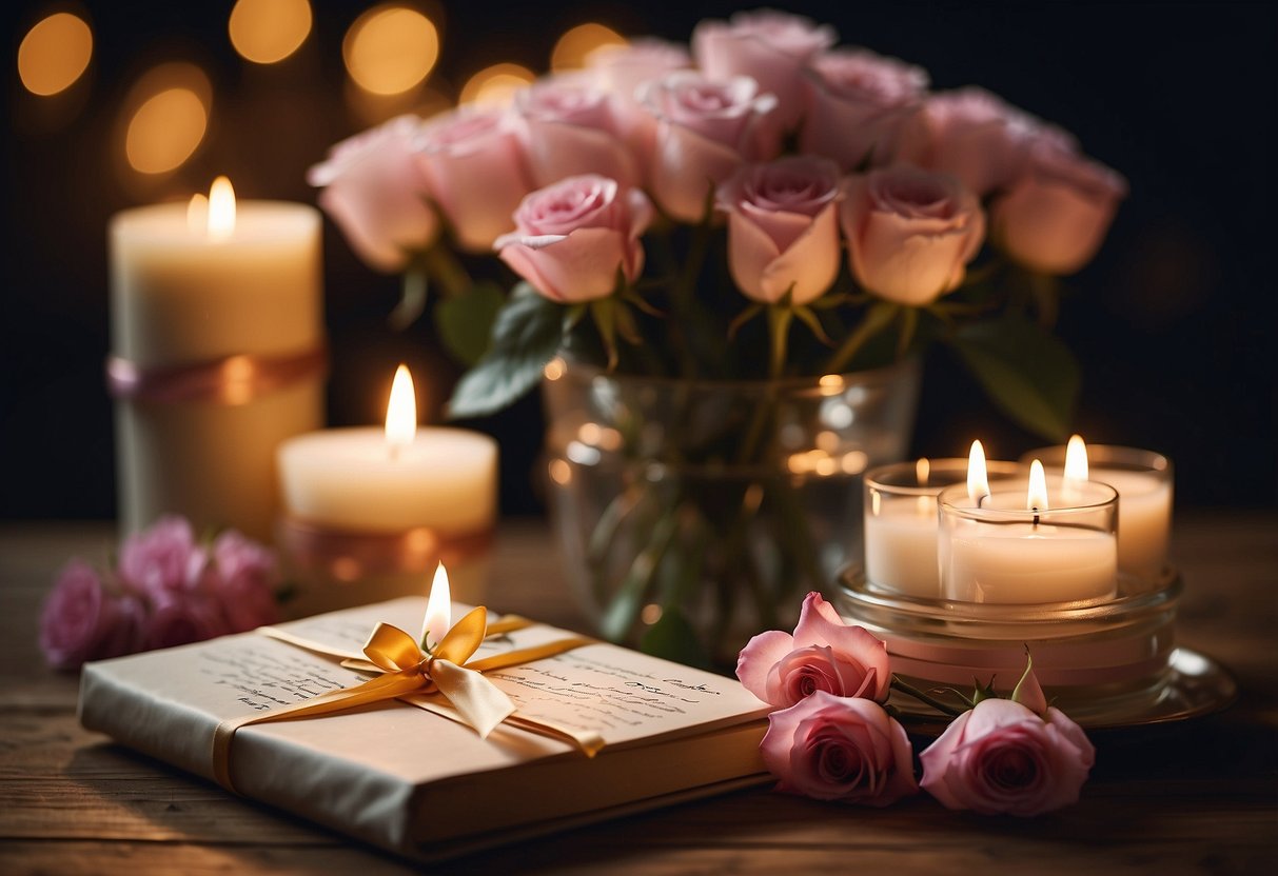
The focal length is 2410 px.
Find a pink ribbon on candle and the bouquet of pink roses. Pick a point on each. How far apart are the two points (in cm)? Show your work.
Pink ribbon on candle: pixel (214, 378), depth ≈ 98.4 cm
Bouquet of pink roses: pixel (732, 216), depth ≈ 83.0 cm
Difference across the image ≈ 21.3 cm
Depth difference = 98.4 - 83.0 = 15.4 cm
Distance = √(difference across the image² + depth difference²) = √(21.3² + 15.4²) = 26.3 cm
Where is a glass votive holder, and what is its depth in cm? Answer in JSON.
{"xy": [1029, 544], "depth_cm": 77.0}
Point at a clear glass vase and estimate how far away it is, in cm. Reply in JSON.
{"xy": [712, 497], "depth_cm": 90.6}
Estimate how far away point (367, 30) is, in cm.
117.1
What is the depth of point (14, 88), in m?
1.17
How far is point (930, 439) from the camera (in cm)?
121.1
